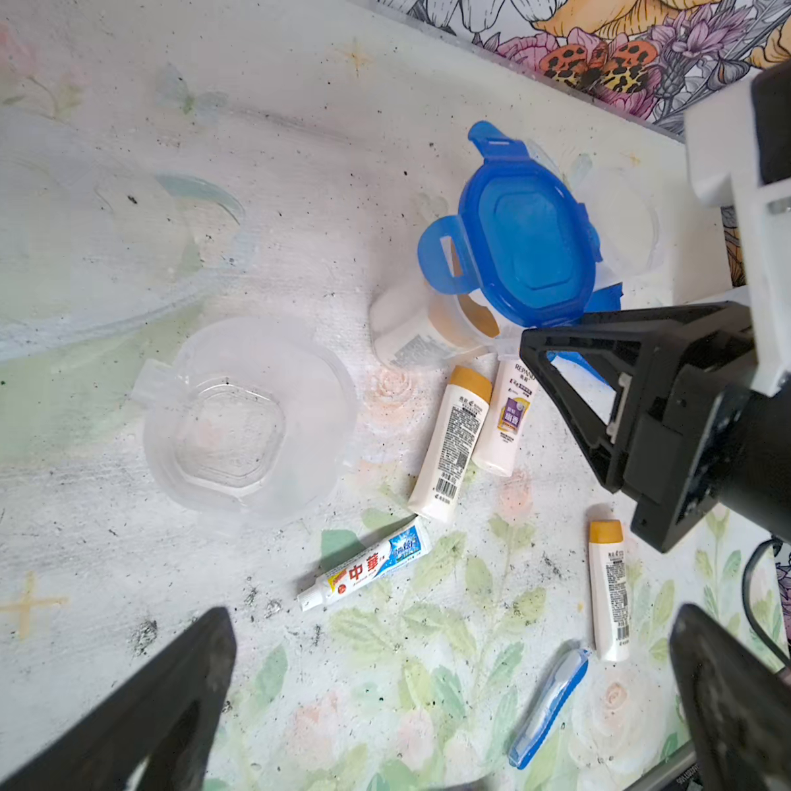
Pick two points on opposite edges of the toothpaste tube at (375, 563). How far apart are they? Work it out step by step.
True size ≈ 10.1 cm
Edge pixels: (302, 610), (426, 531)
Apparent size = √((426 - 302)² + (610 - 531)²) = 147 px
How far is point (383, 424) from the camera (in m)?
0.35
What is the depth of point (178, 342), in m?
0.29
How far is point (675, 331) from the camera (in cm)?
15.4
